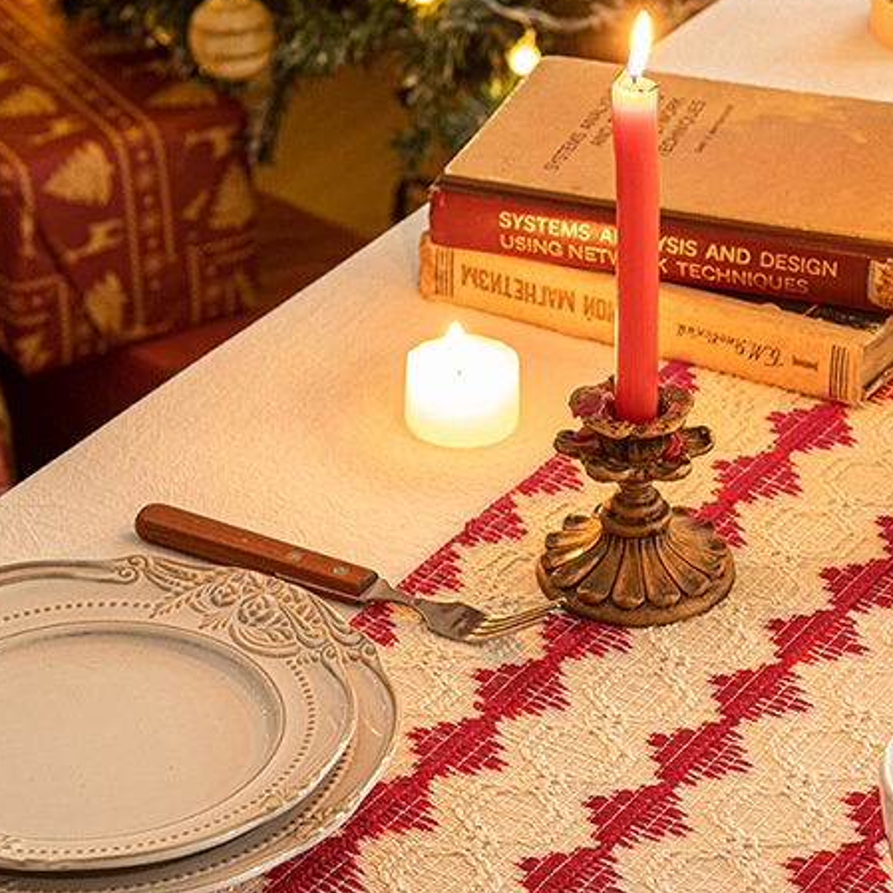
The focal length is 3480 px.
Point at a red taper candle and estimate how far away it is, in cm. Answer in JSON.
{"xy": [637, 233], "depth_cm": 137.8}
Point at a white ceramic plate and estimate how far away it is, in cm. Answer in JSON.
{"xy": [88, 713], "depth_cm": 137.7}
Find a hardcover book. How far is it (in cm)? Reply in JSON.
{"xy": [716, 183], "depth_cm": 162.4}
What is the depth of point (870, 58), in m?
1.916
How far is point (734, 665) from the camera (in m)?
1.436
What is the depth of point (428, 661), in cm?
144.2
